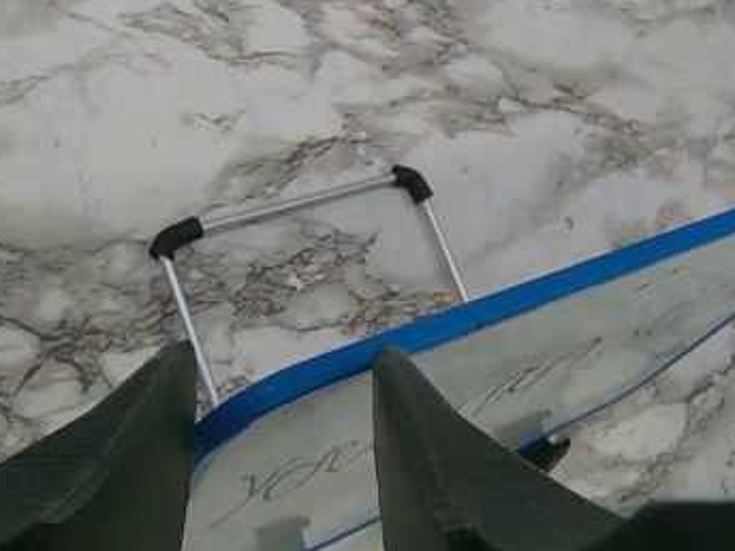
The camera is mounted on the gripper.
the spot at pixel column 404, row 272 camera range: 0.431 metres
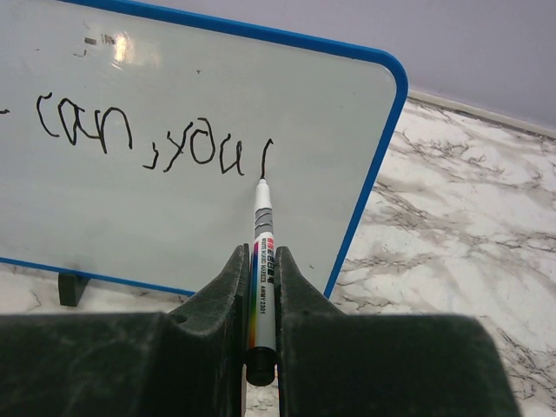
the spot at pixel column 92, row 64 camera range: 0.182 metres
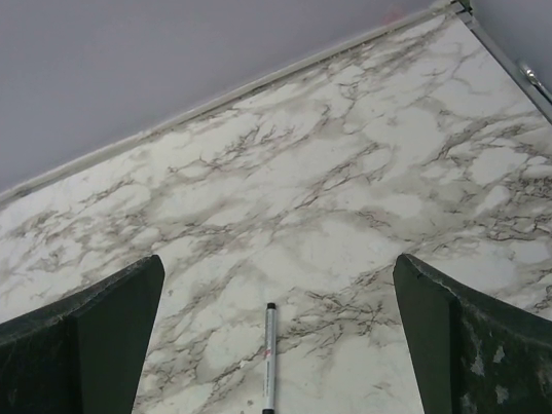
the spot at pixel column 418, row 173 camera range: 0.437 metres
